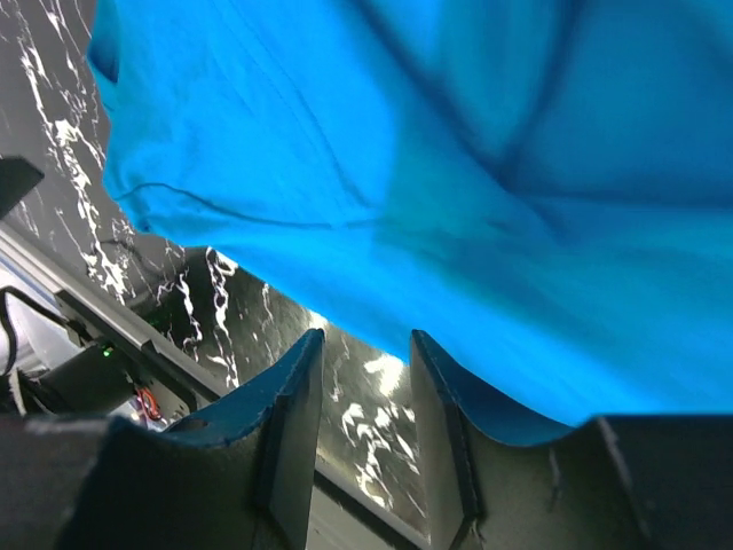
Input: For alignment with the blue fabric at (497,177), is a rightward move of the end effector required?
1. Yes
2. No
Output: 1. Yes
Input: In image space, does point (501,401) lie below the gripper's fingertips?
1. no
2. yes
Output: 2. yes
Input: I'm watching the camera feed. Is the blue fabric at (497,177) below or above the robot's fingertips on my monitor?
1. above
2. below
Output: 1. above
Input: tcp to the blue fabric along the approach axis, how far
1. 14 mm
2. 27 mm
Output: 2. 27 mm
